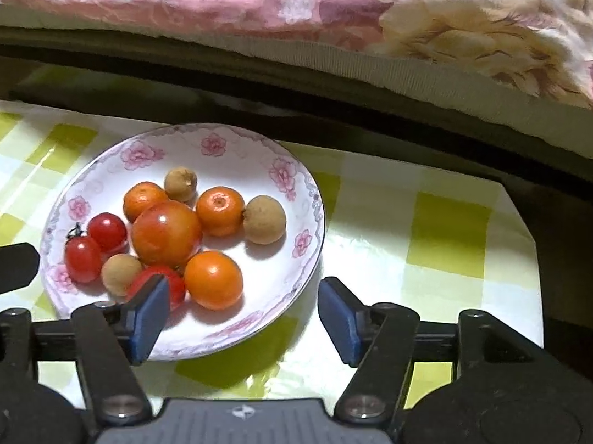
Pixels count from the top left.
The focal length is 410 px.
Planning a pinch grasp: is the large orange-red tomato near <166, 232> narrower than the 90 millimetres finger gap?
[A] No [B] Yes
Answer:
[B] Yes
How far off is the white floral plate near <283, 159> from the green-checked cloth near <431, 237>?
[A] 479 millimetres [B] 297 millimetres [C] 185 millimetres [D] 115 millimetres
Answer:
[D] 115 millimetres
At what distance from the camera does the large orange-red tomato near <166, 232> appear?
[A] 232 millimetres [B] 395 millimetres [C] 136 millimetres [D] 80 millimetres
Answer:
[A] 232 millimetres
